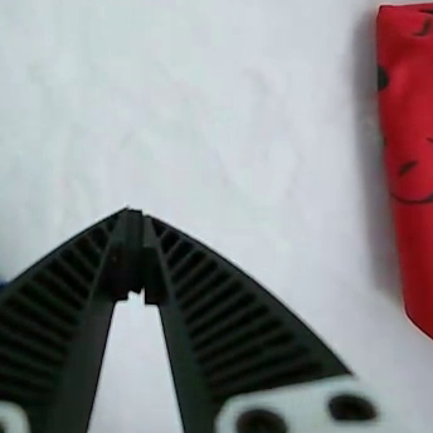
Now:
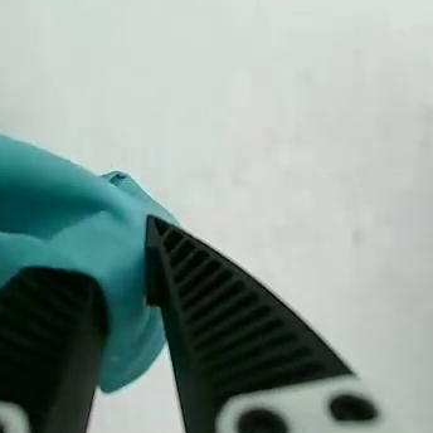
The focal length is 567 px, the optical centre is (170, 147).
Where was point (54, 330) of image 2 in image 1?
on the gripper
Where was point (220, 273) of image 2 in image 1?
on the gripper
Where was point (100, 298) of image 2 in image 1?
on the gripper
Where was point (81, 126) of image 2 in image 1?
out of view
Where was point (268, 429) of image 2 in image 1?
on the gripper
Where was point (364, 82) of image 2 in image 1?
out of view
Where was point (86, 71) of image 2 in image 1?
out of view
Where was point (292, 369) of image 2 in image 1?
on the gripper
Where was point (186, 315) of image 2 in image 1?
on the gripper
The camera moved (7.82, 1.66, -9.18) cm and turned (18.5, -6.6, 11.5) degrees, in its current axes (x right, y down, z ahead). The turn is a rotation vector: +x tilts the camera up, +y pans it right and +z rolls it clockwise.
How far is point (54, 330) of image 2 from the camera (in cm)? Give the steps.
Match in image 1: it moves with the camera, so can't triangulate
Depth by eye: about 9.4 cm
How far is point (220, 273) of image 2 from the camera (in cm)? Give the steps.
Match in image 1: it moves with the camera, so can't triangulate
Depth by eye: about 10.7 cm
